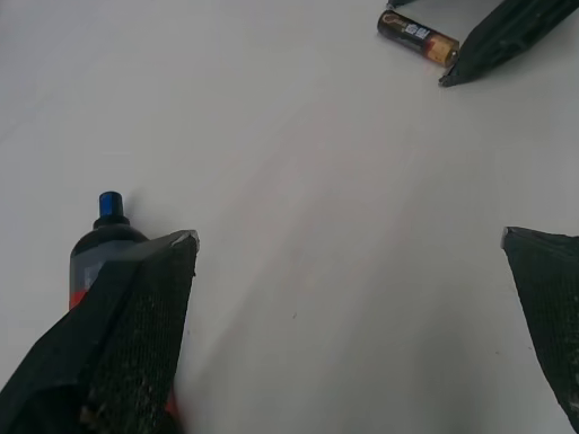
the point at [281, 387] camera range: 16.7 cm
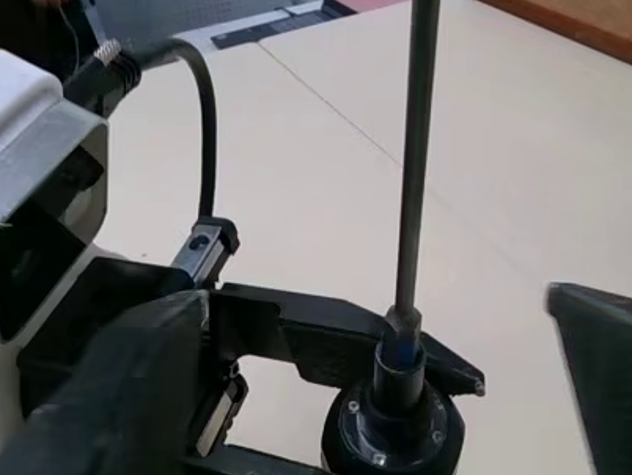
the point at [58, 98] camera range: 13.4 cm
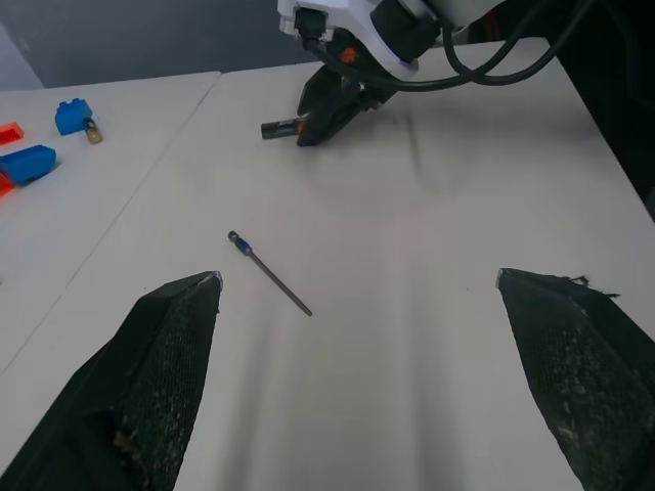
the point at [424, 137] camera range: 34.5 cm
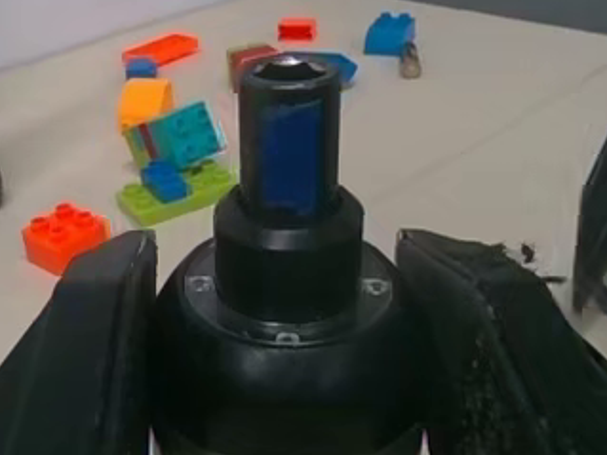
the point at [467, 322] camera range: 7.8 cm
